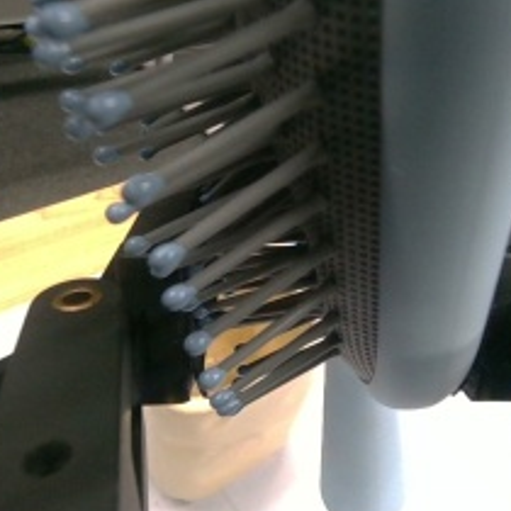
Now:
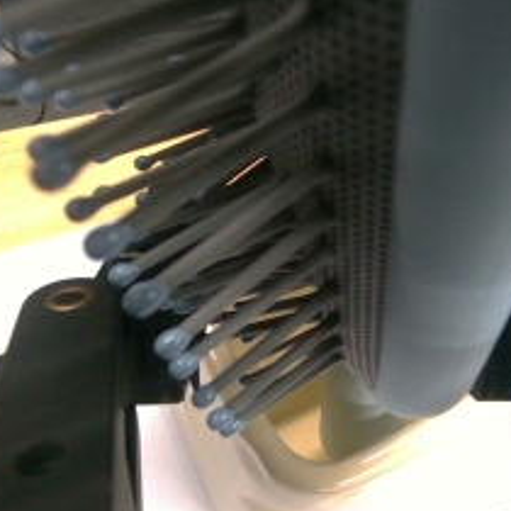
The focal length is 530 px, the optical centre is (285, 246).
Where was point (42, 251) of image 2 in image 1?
[4, 321]
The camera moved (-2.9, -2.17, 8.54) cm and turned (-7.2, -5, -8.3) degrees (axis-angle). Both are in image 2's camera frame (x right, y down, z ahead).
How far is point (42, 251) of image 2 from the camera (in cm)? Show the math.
Same point in image 1: (4, 321)
Lens distortion: small
With the camera's turn undone = (4, 321) rotated by (7.2, 5, 8.3) degrees = (59, 216)
Parallax in y = 216 - 251 = -35 px
Pixels from centre = 216 - 246 = -30 px
Depth = (focal length * move down - pixels from centre * move ahead) / parallax = (530 * (-2.17) - (-30) * 8.54) / (-35) = (-1150.1 - (-256.2)) / (-35) = -893.9 / (-35) = 25.5 cm
